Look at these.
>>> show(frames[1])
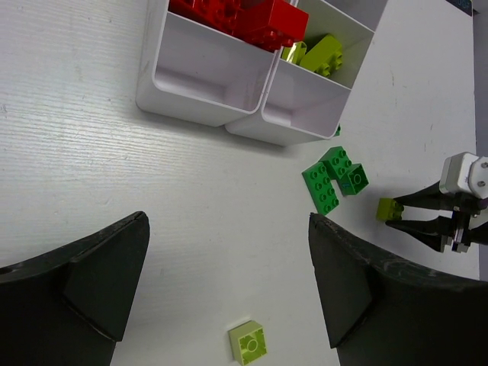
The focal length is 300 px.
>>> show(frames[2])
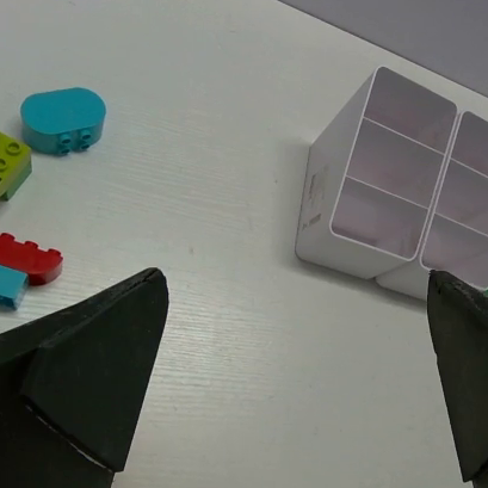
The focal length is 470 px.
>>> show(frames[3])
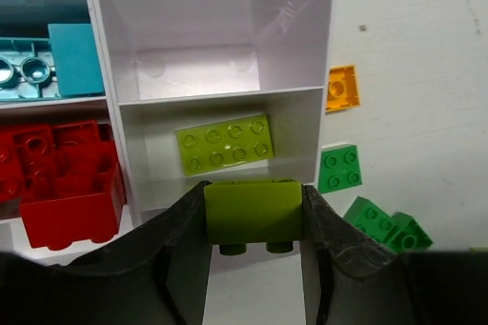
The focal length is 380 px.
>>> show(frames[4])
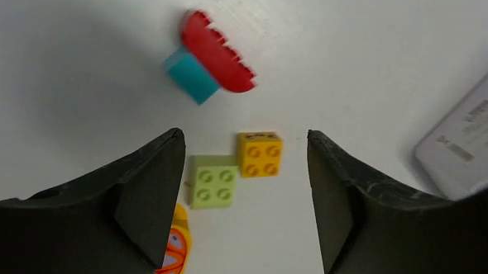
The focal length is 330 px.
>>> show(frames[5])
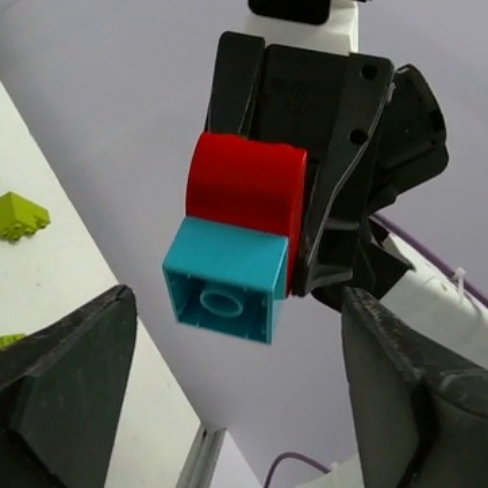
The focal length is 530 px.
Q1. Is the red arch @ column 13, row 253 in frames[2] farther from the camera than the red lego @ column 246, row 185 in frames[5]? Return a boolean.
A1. true

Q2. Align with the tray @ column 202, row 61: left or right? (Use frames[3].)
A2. left

